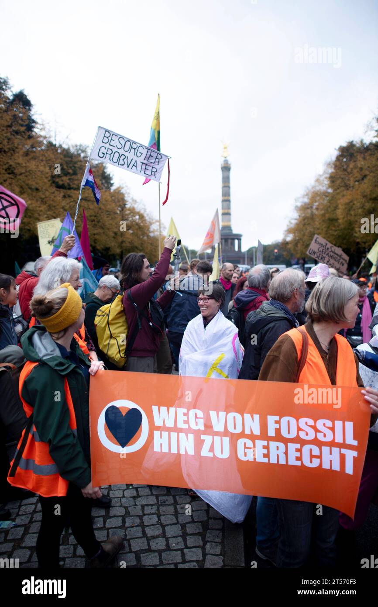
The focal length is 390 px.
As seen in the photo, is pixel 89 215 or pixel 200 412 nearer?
pixel 200 412

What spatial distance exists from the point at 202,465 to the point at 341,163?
3132 cm

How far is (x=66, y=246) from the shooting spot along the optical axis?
390 centimetres

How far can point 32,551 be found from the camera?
278 cm

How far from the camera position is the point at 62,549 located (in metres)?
2.82

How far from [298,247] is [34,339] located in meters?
36.0

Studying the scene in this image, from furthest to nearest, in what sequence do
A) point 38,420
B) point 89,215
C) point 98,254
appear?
point 98,254
point 89,215
point 38,420

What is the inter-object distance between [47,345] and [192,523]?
194cm

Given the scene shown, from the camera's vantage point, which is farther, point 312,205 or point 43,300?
point 312,205

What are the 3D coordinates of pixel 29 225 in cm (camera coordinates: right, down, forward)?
(-720, -351, 1755)

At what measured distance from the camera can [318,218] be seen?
29281mm

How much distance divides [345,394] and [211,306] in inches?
59.9

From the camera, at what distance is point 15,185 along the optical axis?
1652 centimetres

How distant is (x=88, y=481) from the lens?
7.17 feet

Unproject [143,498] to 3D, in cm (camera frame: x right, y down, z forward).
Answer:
(-40, 173, 344)

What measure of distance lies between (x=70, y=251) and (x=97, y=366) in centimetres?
514

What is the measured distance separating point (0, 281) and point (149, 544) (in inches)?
108

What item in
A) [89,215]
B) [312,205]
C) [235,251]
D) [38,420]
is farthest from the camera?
[235,251]

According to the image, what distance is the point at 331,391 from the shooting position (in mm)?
2135

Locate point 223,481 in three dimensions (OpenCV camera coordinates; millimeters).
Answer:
(213, 1092, 2379)

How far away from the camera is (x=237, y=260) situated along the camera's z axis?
7631 centimetres

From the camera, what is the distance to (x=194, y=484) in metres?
2.42

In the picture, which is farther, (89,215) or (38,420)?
(89,215)
